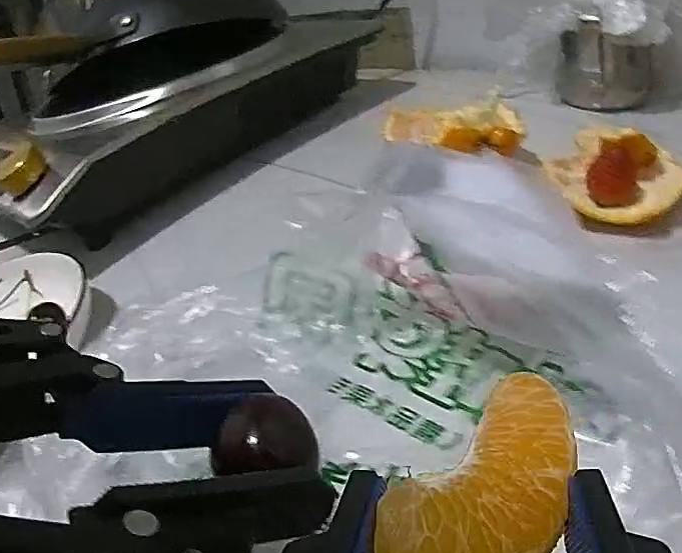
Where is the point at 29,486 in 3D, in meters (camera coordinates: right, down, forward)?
(-0.152, 0.093, 0.254)

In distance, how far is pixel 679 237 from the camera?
31.7cm

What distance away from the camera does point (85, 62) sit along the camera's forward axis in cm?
57.2

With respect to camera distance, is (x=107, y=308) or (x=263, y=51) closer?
(x=107, y=308)

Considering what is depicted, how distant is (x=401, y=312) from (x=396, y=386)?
37 mm

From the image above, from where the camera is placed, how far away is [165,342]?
0.30 metres

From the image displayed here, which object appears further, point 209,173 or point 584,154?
point 209,173

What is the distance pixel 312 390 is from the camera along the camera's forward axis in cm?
27.4

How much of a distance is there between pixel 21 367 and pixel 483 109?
1.186 feet

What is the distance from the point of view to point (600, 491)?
0.10 m

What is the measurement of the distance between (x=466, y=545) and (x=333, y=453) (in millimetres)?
144

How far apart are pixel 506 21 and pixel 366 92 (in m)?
0.17

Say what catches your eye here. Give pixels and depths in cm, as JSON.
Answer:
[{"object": "cherry", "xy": [260, 437], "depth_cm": 14.4}, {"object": "steel cup", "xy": [604, 69], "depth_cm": 47.3}, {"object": "strawberry", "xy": [618, 180], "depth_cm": 33.3}, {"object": "pan", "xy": [181, 61], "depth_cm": 53.0}, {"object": "orange segment", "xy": [483, 489], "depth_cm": 10.8}]

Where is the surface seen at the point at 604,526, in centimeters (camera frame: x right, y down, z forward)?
(4.2, 4.2, 8.9)

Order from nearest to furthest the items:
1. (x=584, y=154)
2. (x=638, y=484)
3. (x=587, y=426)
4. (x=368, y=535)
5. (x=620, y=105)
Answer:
(x=368, y=535), (x=638, y=484), (x=587, y=426), (x=584, y=154), (x=620, y=105)

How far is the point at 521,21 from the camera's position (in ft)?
1.97

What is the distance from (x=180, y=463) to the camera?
0.807 ft

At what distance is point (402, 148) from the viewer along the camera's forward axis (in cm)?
23.5
